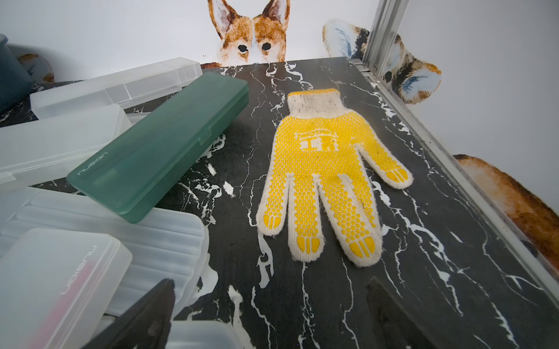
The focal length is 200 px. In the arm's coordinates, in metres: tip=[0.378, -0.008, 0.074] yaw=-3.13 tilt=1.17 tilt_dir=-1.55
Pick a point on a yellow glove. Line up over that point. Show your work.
Yellow glove: pixel (323, 178)
Spot straight below the gripper: (274, 310)
Gap right in the image ~ 0.052 m
Gap up in the image ~ 0.108 m
Image right, in the arm's axes = (cos(yaw), sin(yaw)) = (cos(-3.13), sin(-3.13)) = (-1.000, -0.012)
Image up, in the arm's axes = (-sin(yaw), cos(yaw)) = (0.012, -1.000)
Move = gap right * image right + gap up * image up = 0.052 * (-1.000, -0.012) + 0.108 * (0.012, -1.000) = (-0.051, -0.109) m
Target = tip + move = (0.378, -0.008) + (-0.051, -0.109) = (0.327, -0.117) m
Length of the move = sqrt((-0.051)**2 + (-0.109)**2) = 0.120 m
Already lined up (within 0.02 m)? 0.120 >= 0.02, so no
